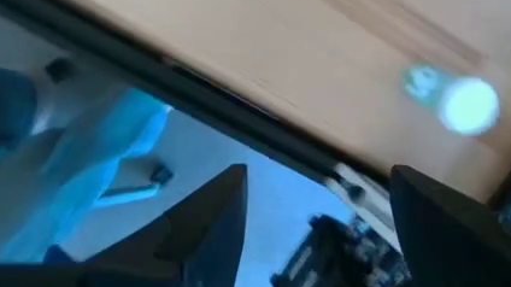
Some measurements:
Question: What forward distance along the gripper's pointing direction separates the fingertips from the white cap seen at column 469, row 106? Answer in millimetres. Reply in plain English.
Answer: To be level with the white cap seen at column 469, row 106, the gripper must still advance 80 millimetres.

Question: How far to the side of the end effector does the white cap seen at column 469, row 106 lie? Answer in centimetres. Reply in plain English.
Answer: The lateral offset of the white cap seen at column 469, row 106 from the gripper fingertips is 7.5 centimetres to the right.

